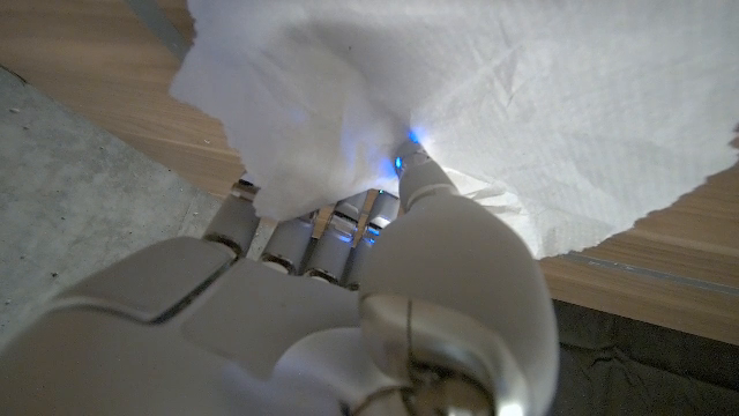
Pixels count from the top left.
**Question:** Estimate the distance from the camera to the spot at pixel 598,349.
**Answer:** Roughly 531mm.

